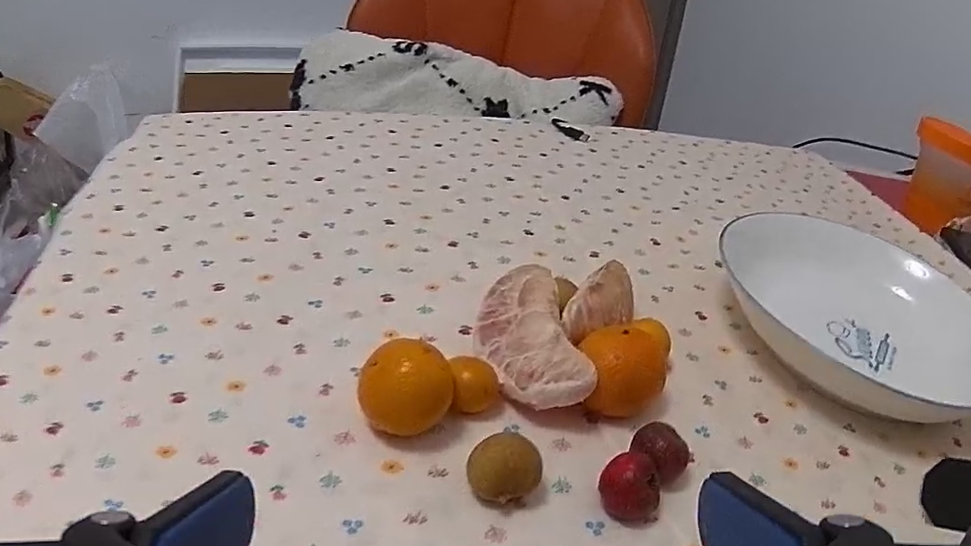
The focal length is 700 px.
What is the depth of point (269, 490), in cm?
23.7
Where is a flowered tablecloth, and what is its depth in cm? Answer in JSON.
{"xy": [262, 270], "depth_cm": 35.8}
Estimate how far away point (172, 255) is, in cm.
35.9
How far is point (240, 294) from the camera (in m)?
0.336
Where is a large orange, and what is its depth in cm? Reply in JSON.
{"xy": [404, 386], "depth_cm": 25.4}
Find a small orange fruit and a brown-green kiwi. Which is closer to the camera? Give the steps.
Small orange fruit: pixel (474, 384), depth: about 28.0 cm
Brown-green kiwi: pixel (505, 468), depth: about 24.0 cm
Compare the depths: 24.0 < 28.0
Closer to the camera: brown-green kiwi
